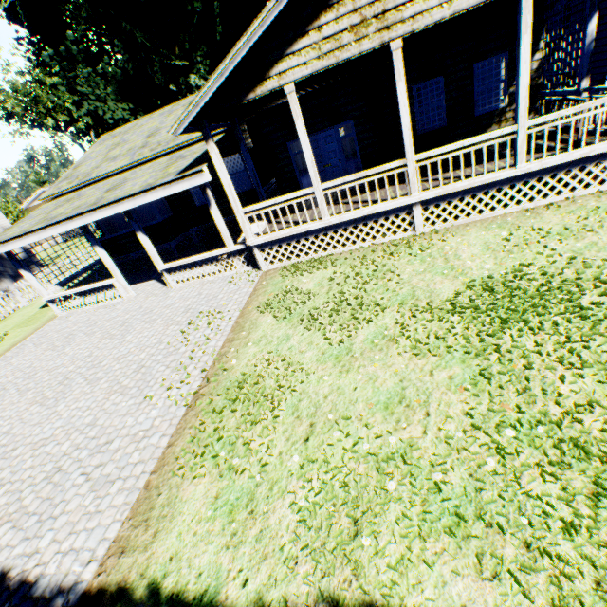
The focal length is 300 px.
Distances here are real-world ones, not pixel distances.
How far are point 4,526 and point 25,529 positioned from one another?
1.62 feet

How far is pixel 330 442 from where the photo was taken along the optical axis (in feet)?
13.3

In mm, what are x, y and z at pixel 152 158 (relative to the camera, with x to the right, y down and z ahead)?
(-6211, -5938, 12461)

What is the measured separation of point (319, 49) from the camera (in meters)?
6.85

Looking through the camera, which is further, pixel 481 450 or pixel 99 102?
pixel 99 102

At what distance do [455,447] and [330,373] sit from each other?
84.6 inches

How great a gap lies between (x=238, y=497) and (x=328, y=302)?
4297mm

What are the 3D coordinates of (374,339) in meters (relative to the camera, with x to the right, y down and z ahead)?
(1.29, 0.65, 5.54)

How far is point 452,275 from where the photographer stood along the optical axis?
21.2 feet

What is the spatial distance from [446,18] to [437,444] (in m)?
8.15

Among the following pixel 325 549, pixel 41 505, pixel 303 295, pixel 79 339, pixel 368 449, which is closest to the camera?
pixel 325 549

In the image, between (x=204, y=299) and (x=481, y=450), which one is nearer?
(x=481, y=450)

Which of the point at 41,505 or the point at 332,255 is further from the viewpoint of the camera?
the point at 332,255

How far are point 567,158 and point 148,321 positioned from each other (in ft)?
39.7

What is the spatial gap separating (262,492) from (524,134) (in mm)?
9182

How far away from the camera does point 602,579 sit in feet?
7.70

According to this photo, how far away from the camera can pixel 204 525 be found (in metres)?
3.65

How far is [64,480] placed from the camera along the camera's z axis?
4.98 m

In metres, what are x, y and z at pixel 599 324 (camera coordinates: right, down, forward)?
(4.19, 0.30, 4.29)

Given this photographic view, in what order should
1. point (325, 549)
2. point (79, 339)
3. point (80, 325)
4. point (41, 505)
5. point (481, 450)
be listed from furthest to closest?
point (80, 325)
point (79, 339)
point (41, 505)
point (481, 450)
point (325, 549)

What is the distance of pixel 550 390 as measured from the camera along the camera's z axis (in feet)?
12.2

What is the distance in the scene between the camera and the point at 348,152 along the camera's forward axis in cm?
2127

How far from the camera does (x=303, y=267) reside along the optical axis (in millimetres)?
9320
